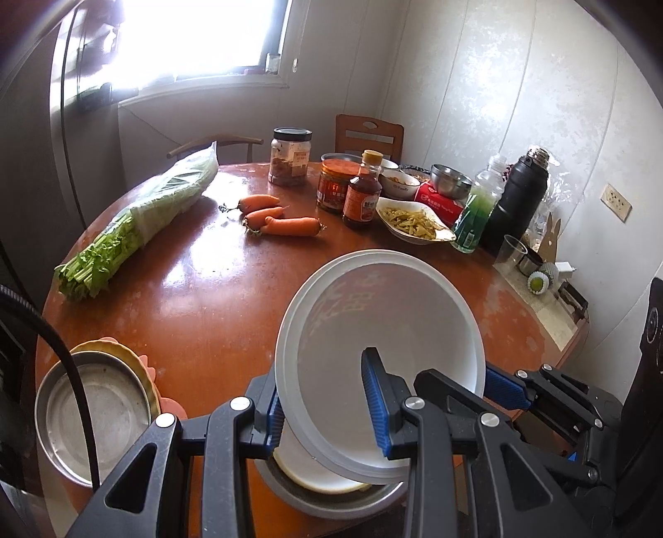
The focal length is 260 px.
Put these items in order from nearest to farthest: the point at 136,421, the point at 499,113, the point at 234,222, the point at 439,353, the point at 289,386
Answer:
the point at 289,386, the point at 439,353, the point at 136,421, the point at 234,222, the point at 499,113

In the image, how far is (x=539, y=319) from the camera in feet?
1.30

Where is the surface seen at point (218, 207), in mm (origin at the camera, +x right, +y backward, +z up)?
(-228, -472, 168)

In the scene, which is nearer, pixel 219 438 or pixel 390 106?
pixel 219 438

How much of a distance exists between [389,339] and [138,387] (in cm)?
22.5

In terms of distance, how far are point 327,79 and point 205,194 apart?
113.1cm

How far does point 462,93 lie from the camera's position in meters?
0.79

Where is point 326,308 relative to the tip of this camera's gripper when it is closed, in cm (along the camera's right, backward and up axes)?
(-0.1, -0.1, 2.5)

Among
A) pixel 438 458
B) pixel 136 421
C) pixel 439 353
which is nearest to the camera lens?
pixel 438 458

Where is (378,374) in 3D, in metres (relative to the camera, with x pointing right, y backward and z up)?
(0.020, -0.098, -0.035)

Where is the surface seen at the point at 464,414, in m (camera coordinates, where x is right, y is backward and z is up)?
(0.059, -0.090, -0.055)

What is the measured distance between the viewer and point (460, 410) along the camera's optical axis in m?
0.09

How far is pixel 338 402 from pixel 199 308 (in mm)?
239

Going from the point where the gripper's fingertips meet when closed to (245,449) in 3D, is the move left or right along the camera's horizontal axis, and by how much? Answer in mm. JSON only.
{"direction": "left", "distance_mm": 26}

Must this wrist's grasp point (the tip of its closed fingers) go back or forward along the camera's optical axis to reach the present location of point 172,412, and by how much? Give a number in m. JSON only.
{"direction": "forward", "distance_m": 0.044}

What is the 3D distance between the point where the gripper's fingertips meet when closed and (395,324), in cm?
4.7

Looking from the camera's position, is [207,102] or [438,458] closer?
[438,458]

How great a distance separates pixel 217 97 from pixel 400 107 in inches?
40.03

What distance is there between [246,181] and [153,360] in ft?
1.65

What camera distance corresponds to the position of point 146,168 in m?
0.99

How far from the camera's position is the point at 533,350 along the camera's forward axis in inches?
13.23

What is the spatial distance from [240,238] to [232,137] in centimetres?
104.7

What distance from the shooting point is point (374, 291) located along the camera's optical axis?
5.46 inches

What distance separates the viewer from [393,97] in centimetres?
118.6

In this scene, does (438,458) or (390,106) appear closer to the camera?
(438,458)

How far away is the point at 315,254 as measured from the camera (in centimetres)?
41.0

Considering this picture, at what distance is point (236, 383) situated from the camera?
238mm
